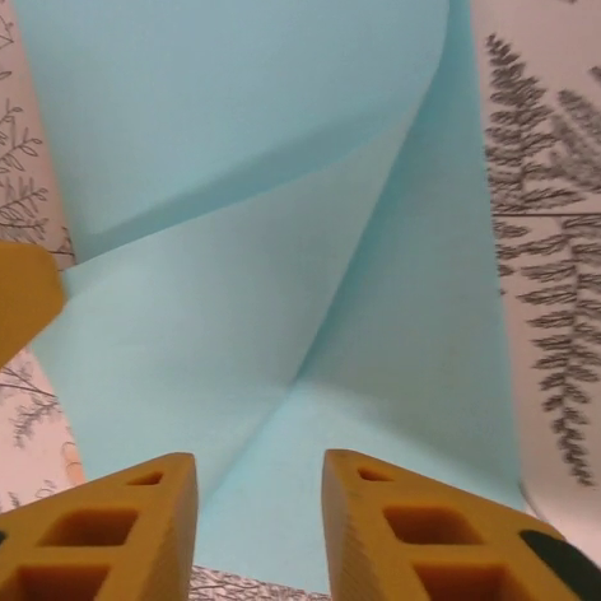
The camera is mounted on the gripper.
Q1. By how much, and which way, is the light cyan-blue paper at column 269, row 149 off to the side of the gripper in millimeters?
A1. right 2 millimeters

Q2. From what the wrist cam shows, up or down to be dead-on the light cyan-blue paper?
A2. up

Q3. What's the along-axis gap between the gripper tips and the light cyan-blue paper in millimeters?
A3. approx. 37 millimeters

